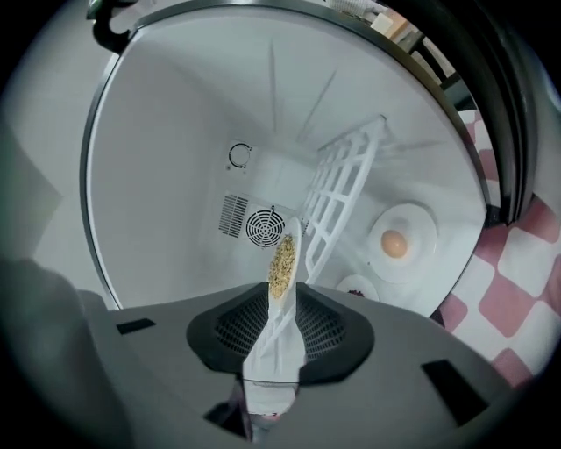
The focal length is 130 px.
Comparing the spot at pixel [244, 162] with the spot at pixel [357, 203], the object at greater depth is the spot at pixel [357, 203].
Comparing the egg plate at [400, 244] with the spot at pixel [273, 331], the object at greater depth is the egg plate at [400, 244].
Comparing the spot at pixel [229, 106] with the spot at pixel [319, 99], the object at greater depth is the spot at pixel [229, 106].
